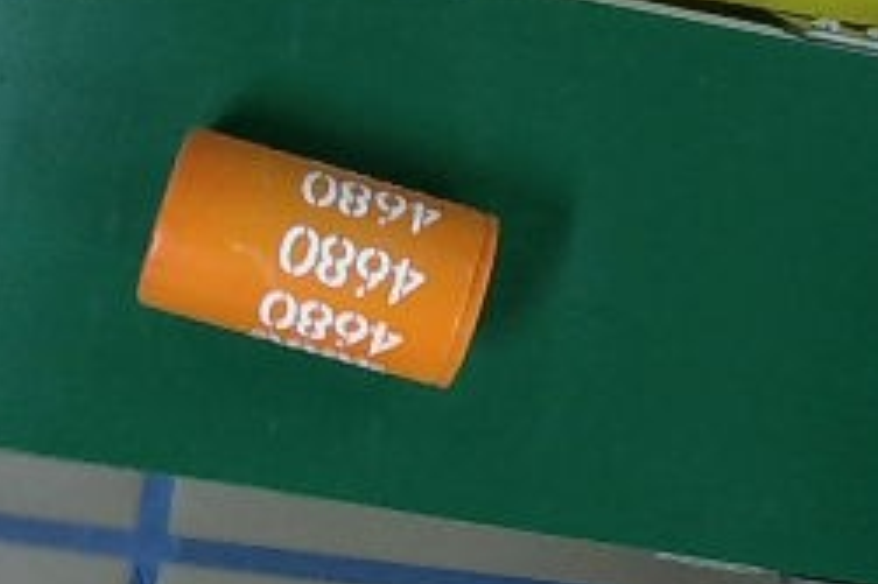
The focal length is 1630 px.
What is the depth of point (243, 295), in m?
0.402
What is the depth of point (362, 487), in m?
0.441
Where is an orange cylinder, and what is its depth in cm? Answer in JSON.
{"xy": [309, 257], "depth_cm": 40.1}
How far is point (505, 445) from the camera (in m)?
0.442
